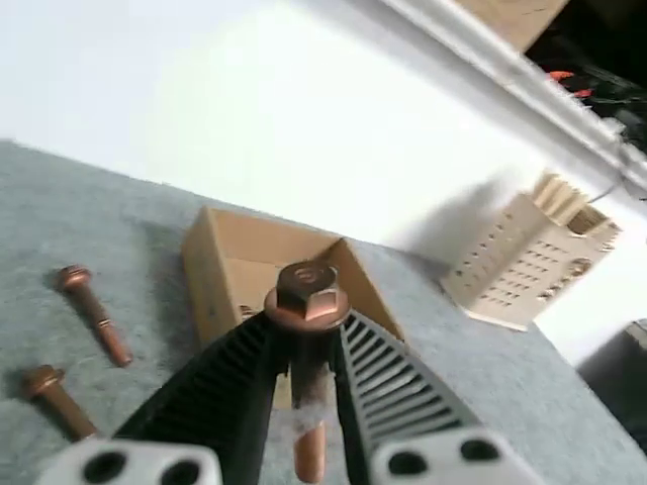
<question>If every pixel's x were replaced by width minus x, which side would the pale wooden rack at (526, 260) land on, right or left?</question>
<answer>Left.</answer>
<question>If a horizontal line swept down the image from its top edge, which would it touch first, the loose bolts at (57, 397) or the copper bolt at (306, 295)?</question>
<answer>The copper bolt.</answer>
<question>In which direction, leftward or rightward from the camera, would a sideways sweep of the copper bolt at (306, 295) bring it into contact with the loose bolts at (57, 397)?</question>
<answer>Leftward.</answer>
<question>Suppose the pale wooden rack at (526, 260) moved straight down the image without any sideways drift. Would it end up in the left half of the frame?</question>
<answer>No.</answer>
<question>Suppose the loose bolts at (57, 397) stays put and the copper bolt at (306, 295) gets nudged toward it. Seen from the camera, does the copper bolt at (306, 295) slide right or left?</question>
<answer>Left.</answer>
